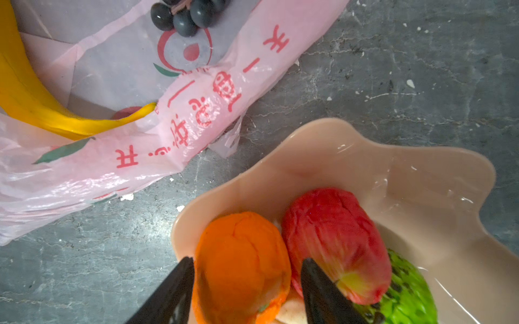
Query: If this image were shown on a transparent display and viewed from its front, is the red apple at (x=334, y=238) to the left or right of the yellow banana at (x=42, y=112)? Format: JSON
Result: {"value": "right"}
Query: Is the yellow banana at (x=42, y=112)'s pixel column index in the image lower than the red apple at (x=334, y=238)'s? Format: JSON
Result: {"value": "yes"}
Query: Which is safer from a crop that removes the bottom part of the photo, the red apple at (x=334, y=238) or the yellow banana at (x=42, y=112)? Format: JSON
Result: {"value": "the yellow banana"}
